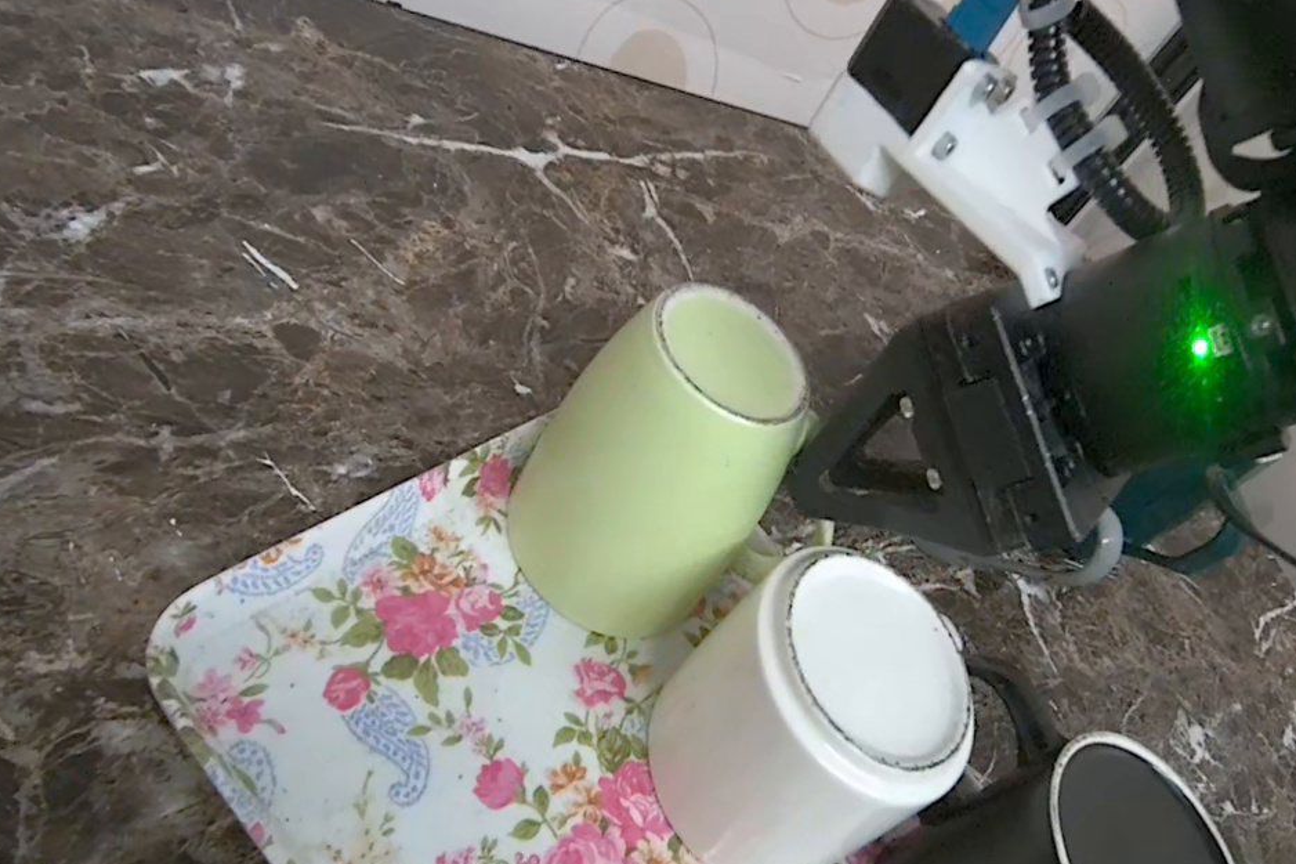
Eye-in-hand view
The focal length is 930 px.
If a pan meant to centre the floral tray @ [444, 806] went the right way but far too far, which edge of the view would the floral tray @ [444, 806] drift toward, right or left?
Right
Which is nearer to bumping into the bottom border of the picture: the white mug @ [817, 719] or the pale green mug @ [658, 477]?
The white mug
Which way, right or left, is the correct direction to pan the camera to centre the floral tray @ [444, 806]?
Left
